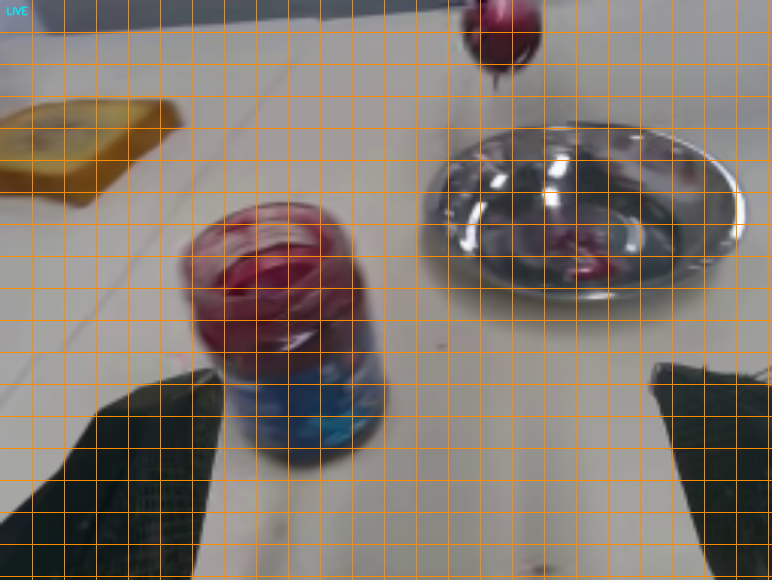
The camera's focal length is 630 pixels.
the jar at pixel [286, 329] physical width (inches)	2.0
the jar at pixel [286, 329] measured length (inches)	3.6
